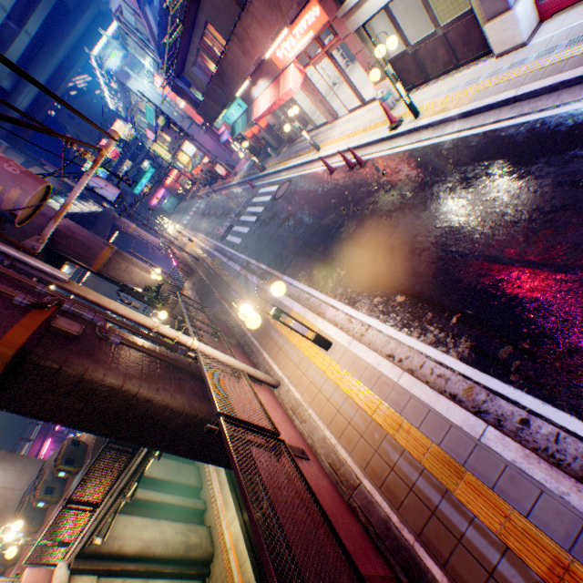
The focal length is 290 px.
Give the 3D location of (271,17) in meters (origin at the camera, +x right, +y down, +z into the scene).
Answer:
(-0.62, -8.62, 9.18)

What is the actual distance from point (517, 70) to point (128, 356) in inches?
453

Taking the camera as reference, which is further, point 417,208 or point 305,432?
point 417,208

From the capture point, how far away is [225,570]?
12898mm

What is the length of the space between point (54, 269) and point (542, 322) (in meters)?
7.10

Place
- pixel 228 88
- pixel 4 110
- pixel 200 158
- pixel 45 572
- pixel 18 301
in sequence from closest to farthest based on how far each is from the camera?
1. pixel 18 301
2. pixel 45 572
3. pixel 228 88
4. pixel 200 158
5. pixel 4 110

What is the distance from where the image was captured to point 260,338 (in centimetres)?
880

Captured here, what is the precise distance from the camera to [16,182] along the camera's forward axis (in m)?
3.96

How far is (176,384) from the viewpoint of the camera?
7758mm

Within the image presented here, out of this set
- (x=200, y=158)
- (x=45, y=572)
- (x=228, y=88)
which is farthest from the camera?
(x=200, y=158)

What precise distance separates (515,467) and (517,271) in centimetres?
279

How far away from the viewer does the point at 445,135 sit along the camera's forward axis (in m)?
7.64

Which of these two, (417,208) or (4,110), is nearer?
(417,208)

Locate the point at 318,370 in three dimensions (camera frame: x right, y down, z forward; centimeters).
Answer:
(58, 170, 630)

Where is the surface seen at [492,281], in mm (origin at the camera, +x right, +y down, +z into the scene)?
(3257, -170, 4727)

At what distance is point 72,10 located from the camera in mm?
39344

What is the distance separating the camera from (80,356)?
632 cm

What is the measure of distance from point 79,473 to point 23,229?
1296 centimetres

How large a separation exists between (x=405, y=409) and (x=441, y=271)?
8.75ft

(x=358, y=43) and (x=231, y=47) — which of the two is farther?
(x=231, y=47)

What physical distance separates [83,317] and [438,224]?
9276mm

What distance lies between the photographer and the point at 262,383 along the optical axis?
7055mm

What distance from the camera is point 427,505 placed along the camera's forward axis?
11.9 feet
